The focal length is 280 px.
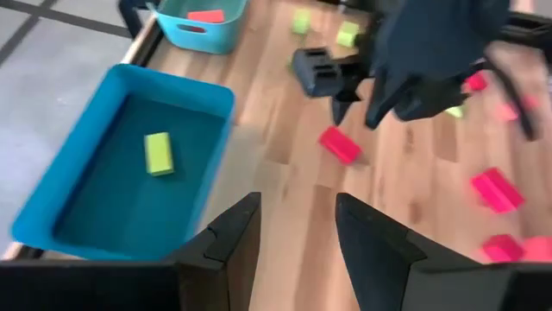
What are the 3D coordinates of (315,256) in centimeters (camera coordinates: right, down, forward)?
(5.0, 13.1, 37.5)

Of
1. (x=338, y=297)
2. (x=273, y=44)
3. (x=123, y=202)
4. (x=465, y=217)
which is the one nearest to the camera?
(x=338, y=297)

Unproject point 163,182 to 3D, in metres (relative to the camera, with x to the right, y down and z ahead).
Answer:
(-0.163, 0.035, 0.398)

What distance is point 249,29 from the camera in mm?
533

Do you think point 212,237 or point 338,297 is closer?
point 212,237

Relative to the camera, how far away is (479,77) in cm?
51.0

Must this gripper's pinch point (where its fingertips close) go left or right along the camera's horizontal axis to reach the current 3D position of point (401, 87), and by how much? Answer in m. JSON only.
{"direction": "right", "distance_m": 0.101}

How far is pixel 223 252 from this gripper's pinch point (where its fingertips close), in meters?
0.053

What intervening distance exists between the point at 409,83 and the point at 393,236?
21.6 cm

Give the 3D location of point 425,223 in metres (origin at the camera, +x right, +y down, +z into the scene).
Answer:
(0.214, 0.094, 0.402)

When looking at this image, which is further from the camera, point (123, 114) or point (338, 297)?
point (123, 114)

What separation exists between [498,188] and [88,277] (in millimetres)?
499

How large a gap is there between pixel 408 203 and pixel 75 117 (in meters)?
1.563

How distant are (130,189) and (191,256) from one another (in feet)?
1.246

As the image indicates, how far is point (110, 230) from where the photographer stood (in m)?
0.366

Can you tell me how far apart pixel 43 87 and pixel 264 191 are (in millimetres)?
1633

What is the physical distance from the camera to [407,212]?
1.334 feet

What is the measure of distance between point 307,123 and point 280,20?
23.8cm

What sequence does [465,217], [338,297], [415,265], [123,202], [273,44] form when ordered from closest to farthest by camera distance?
[415,265] → [338,297] → [123,202] → [465,217] → [273,44]

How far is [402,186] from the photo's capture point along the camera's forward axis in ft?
1.388

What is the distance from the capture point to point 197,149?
42.3cm

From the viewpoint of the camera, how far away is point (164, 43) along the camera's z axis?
19.74 inches

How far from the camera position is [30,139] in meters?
1.311

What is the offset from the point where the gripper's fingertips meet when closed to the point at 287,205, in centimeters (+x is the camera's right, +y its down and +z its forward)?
(0.4, 4.8, 29.0)

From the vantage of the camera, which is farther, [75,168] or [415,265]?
[75,168]

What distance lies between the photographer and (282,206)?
39.9 cm

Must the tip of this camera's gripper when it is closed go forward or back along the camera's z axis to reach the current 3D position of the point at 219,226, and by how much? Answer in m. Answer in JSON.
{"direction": "back", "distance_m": 0.034}
